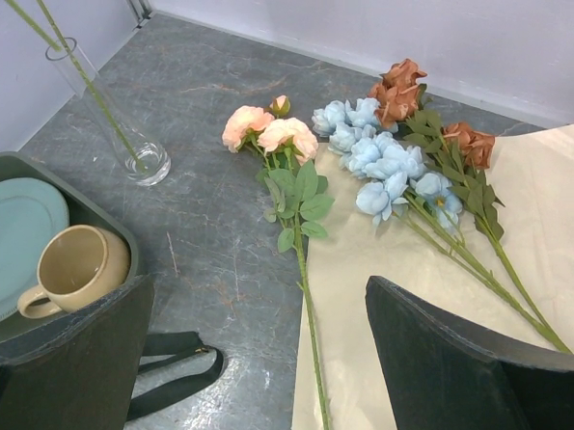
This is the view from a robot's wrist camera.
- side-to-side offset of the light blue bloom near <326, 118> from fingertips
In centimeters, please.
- Right 8.8 centimeters
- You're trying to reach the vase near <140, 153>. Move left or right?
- Left
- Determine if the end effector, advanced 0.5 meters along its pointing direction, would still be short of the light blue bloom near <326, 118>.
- No
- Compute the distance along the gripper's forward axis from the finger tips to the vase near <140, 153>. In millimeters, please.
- 356 millimeters
